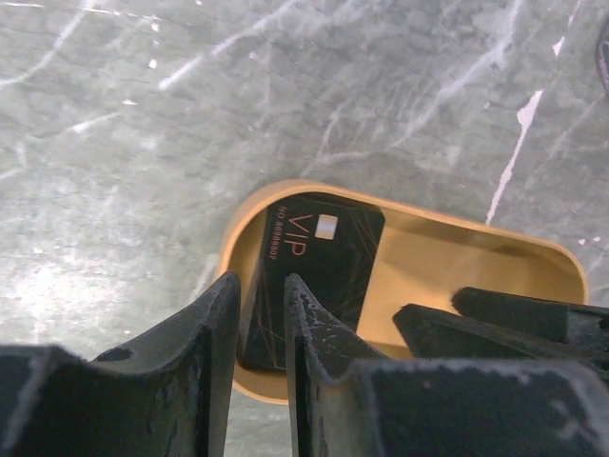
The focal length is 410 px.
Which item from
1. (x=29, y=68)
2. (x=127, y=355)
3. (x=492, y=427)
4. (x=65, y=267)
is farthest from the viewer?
(x=65, y=267)

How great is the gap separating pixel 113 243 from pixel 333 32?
0.149m

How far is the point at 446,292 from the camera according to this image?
9.55 inches

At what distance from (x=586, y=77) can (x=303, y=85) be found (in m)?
0.164

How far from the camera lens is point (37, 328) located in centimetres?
19.7

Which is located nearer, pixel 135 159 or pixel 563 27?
pixel 135 159

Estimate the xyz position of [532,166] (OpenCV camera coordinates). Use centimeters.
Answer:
(13.1, -3.6, 24.4)

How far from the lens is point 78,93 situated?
17.9 cm

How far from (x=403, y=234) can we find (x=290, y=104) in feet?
0.303

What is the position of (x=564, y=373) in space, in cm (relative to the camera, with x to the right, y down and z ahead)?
(2.1, 1.2, 3.5)

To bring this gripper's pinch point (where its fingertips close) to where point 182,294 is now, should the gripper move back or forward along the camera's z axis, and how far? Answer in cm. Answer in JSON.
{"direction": "forward", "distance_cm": 6.2}

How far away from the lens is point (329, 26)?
20.0cm

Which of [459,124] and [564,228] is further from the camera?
[564,228]

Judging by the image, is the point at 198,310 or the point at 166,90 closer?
the point at 198,310

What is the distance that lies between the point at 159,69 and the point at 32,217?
3.63 inches

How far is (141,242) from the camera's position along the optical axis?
0.657 ft

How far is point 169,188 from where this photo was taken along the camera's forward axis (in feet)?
0.650

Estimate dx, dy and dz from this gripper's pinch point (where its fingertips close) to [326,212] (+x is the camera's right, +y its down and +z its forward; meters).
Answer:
(0.025, -0.025, 0.034)

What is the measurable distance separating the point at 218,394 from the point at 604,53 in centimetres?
26.9

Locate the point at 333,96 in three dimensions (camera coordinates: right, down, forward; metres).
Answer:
(0.014, -0.066, 0.208)

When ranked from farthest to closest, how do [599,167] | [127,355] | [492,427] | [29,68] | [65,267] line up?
[599,167] > [65,267] > [29,68] > [127,355] > [492,427]

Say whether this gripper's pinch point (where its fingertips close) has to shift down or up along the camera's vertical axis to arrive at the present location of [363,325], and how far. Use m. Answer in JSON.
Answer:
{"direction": "down", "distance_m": 0.036}

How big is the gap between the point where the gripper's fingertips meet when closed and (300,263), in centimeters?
4.0

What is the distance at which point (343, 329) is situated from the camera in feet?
0.306

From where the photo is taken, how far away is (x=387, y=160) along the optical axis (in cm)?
22.2

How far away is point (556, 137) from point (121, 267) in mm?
251

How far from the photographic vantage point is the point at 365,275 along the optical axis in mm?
195
